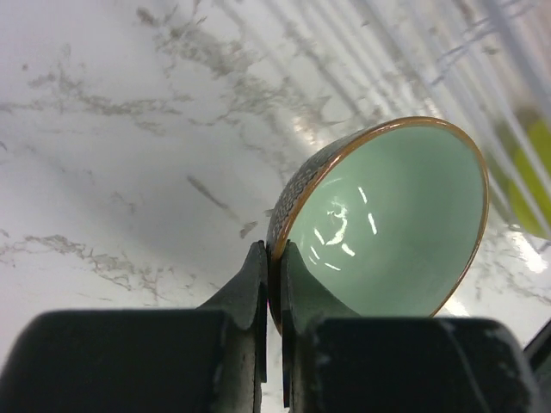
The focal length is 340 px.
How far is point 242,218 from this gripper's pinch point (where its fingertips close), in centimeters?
10.2

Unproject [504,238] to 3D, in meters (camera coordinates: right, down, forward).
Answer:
(0.214, 0.030, 0.319)

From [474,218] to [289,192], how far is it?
0.10 meters

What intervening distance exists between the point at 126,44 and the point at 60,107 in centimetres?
5.6

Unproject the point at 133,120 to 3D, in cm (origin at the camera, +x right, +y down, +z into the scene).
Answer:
(-9.5, -5.6, 21.7)

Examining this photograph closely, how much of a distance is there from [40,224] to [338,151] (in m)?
0.20

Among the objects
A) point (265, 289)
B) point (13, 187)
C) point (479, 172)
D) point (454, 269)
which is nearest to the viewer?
point (265, 289)

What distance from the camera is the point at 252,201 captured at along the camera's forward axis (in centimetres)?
24.7

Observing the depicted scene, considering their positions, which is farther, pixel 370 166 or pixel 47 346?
pixel 370 166

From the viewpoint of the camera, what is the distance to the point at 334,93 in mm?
250

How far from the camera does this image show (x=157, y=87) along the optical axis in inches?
8.57

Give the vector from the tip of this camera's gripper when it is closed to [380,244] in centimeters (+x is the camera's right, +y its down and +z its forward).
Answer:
(5.5, 0.1, 3.0)

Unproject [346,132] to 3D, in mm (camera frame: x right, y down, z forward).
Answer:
(50, -58, 257)

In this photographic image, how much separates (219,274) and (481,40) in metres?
0.28

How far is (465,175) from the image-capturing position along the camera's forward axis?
6.18 inches

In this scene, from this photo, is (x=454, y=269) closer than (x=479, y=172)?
No

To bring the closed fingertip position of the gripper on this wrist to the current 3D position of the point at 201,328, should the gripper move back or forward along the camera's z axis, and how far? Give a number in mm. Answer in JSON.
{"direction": "back", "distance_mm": 115}

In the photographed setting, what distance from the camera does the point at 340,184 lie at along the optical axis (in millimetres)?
165

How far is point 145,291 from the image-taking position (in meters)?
0.24

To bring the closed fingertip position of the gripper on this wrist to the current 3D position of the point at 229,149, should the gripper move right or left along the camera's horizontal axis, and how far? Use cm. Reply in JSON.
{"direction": "left", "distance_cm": 3.4}

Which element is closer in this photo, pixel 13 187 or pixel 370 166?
pixel 370 166

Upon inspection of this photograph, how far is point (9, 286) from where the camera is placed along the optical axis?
214 mm

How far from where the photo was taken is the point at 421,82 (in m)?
0.27

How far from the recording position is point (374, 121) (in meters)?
0.26

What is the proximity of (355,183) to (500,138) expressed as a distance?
21.1 centimetres

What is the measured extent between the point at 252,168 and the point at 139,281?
11.3 centimetres

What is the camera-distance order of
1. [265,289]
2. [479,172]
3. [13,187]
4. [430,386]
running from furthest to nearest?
[13,187] > [479,172] > [265,289] > [430,386]
